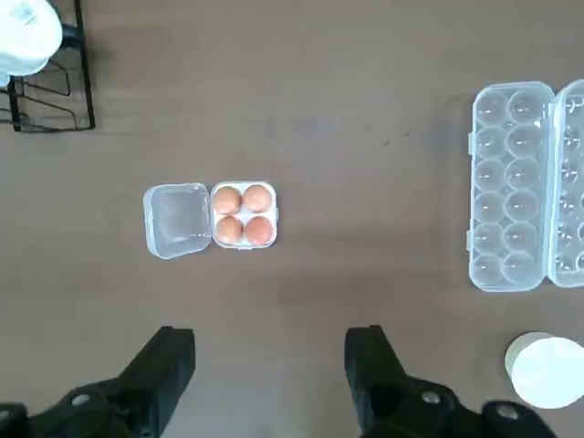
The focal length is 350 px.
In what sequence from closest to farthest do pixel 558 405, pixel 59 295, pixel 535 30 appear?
pixel 535 30 → pixel 558 405 → pixel 59 295

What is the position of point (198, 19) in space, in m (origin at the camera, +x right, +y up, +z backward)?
(-0.148, 0.312, -0.537)

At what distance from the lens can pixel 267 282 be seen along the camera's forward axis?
0.592 meters

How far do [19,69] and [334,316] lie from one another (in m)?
0.571

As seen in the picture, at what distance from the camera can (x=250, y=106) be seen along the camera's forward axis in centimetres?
55.2

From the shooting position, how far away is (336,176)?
0.559m

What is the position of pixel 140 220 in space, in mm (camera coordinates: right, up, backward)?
(-260, 4, -591)

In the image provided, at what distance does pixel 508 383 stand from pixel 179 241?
59.0 centimetres

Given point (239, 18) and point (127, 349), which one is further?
point (127, 349)

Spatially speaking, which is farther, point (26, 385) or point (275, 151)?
point (26, 385)

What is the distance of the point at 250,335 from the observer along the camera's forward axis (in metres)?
0.608

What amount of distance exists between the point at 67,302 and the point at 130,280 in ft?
0.418

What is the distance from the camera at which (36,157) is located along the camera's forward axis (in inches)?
23.10

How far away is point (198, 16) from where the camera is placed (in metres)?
0.537

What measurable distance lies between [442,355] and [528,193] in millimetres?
293

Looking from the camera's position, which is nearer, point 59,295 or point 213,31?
point 213,31

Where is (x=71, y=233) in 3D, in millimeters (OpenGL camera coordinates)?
(-384, -18, -602)

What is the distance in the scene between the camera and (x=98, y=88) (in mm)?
563

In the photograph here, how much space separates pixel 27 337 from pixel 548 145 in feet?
3.015

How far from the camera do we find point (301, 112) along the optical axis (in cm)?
54.8

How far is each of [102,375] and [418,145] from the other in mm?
679

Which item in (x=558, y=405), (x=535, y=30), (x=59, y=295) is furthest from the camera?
(x=59, y=295)

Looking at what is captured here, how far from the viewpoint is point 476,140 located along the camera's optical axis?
51.4cm
